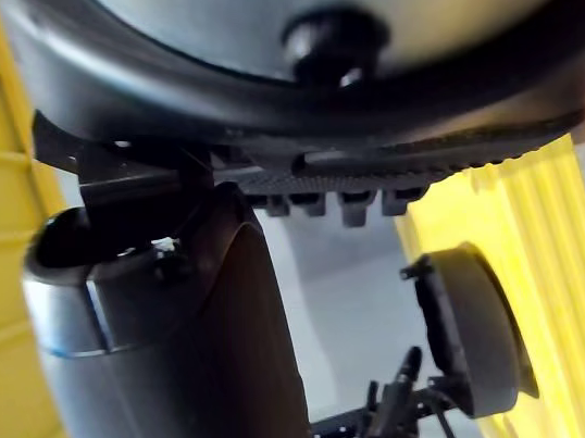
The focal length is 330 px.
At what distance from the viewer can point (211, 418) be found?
5.7cm

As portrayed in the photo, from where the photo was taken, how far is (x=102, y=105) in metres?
0.06

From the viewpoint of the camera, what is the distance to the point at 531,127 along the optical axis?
64 mm

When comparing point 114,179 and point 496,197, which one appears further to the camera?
point 496,197

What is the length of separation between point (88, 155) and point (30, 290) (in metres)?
0.03

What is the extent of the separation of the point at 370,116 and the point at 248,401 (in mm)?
57

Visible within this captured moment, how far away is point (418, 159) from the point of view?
0.07 metres

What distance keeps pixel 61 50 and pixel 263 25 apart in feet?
0.11

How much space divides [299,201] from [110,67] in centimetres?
6.0

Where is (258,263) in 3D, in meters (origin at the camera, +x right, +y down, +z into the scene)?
(-0.008, 0.010, 0.074)

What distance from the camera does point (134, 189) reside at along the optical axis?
6.4cm

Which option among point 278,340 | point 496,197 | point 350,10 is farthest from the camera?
point 496,197

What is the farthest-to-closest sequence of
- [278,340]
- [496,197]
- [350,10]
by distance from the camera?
[496,197] → [278,340] → [350,10]

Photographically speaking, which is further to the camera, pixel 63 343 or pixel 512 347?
pixel 512 347

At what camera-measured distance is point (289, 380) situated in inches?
3.05

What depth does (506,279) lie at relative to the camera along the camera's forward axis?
0.21m

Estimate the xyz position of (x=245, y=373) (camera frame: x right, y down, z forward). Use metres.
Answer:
(-0.009, 0.030, 0.062)

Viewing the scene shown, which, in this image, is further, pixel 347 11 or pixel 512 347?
pixel 512 347

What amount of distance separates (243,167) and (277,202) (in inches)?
1.21

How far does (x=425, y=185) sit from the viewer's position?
8.2 cm

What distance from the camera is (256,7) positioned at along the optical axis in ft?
0.15

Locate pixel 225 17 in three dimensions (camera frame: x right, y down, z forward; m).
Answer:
(-0.009, -0.028, 0.048)
